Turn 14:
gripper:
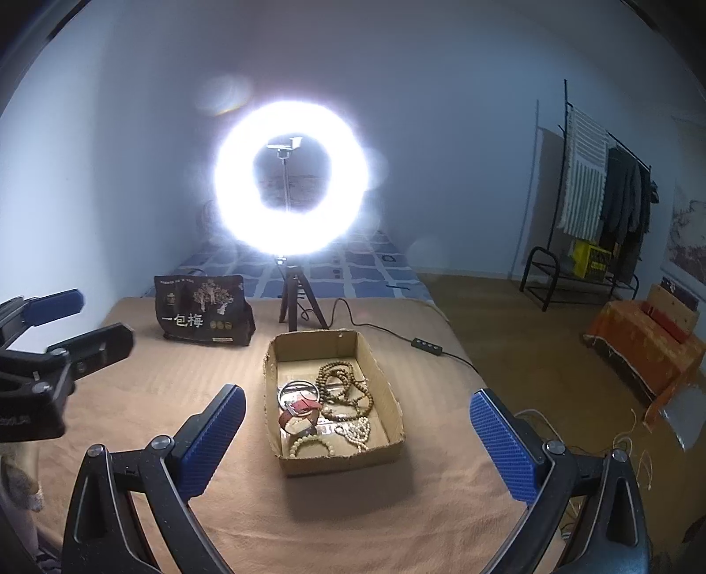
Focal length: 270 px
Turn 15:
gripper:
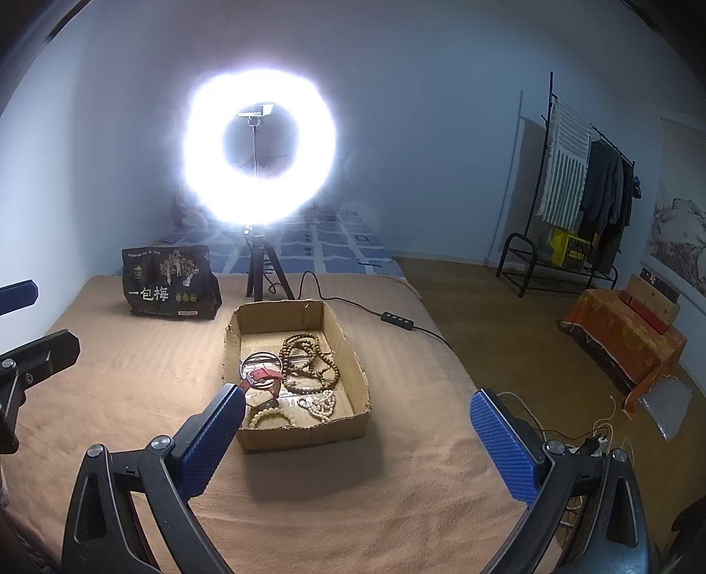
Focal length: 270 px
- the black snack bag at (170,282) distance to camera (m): 0.47
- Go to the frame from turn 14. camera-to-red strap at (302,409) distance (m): 0.34
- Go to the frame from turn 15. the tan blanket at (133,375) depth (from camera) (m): 0.34
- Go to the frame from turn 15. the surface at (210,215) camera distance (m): 1.11
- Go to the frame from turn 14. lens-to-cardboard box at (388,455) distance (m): 0.32
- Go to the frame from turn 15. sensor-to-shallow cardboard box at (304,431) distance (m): 0.27
